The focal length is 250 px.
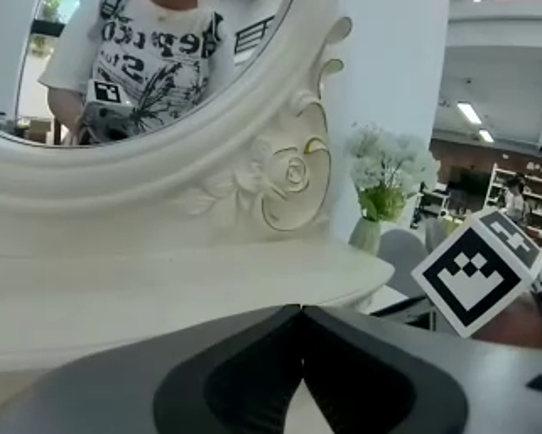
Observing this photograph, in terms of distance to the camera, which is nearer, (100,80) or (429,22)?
(100,80)

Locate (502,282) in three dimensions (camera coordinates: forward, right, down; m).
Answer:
(0.134, 0.156, 0.051)

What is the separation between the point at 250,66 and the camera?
244mm

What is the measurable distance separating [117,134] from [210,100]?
0.093m

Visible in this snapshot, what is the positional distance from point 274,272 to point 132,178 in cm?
16.6

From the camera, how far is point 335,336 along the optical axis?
83mm

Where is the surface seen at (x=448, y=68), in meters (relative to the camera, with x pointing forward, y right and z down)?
(2.717, 2.500, -2.077)

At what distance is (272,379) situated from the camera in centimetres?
8.9

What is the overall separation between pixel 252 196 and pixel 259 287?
0.354 feet

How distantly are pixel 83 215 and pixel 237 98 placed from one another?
177mm

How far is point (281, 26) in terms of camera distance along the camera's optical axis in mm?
245

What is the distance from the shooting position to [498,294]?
0.135 m

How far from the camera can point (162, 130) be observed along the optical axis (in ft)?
0.711

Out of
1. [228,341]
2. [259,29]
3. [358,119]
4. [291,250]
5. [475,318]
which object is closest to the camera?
[228,341]

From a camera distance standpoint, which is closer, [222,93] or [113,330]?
[113,330]

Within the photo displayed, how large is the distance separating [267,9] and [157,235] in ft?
0.927

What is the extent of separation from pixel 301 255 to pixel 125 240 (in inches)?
7.87

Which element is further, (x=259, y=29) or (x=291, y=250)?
(x=291, y=250)

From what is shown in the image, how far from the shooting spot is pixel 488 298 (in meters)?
0.140

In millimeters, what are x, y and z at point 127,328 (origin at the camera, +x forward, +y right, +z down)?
(161, -97, 77)

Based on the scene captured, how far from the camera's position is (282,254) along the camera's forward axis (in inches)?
12.62

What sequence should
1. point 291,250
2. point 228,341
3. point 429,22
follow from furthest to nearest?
point 429,22
point 291,250
point 228,341

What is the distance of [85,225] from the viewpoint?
0.205 m
